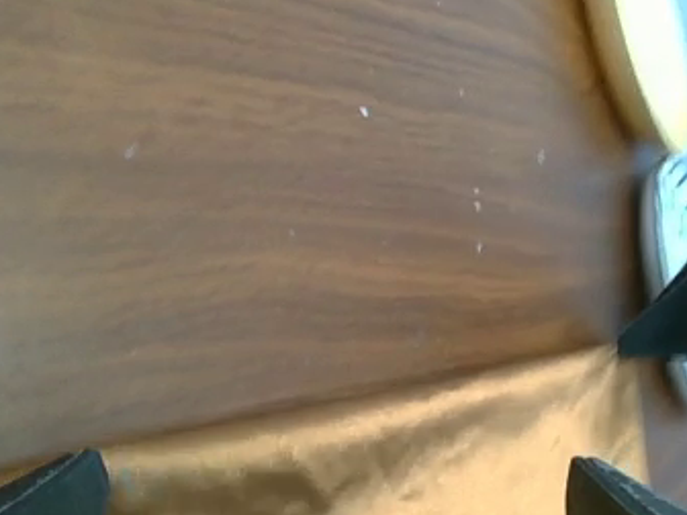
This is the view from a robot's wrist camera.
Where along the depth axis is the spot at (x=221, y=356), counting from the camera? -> 0.201 metres
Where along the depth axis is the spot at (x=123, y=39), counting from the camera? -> 0.200 metres
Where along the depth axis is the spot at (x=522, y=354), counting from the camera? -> 0.349 metres
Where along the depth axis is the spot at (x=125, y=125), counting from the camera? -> 0.194 metres
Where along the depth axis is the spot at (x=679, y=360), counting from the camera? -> 0.534 metres
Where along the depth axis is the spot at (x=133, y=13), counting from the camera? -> 0.205 metres
